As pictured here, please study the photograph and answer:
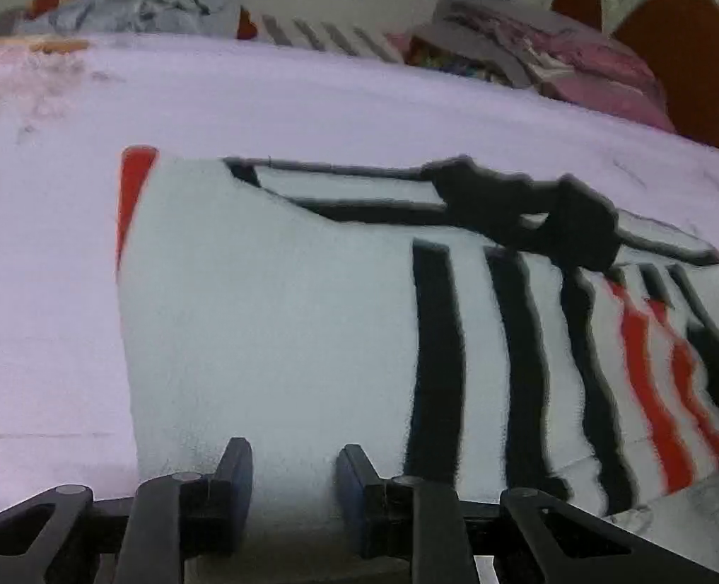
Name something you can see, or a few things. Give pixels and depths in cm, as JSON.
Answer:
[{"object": "striped sweater", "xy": [268, 336], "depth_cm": 19.2}]

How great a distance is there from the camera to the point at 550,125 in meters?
0.492

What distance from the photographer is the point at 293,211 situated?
25.2cm

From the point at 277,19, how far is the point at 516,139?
4.769 feet

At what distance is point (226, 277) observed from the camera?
20.8 cm

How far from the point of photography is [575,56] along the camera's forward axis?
105.4 centimetres

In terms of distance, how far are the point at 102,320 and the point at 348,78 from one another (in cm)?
33.1

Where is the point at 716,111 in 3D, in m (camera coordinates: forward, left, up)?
(1.219, -1.047, 0.536)

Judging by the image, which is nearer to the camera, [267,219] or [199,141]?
[267,219]

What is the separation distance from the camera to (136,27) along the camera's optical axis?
39.73 inches

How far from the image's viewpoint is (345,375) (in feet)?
0.620

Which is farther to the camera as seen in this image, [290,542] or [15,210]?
[15,210]

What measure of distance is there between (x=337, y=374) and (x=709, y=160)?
2.407 ft

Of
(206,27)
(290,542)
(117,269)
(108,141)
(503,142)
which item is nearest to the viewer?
(290,542)

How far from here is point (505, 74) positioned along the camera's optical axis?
1133mm

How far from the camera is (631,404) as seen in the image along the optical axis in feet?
0.739

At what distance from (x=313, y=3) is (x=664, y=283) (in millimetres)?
1696

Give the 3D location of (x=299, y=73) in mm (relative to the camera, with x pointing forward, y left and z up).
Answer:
(416, 46, 183)
